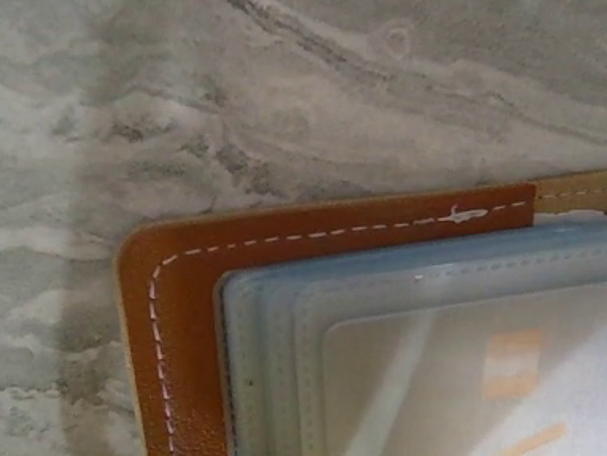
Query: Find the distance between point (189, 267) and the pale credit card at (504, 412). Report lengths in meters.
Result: 0.050
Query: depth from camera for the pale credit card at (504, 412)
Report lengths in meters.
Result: 0.088
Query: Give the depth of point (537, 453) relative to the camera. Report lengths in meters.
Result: 0.092
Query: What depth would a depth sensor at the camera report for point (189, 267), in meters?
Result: 0.076
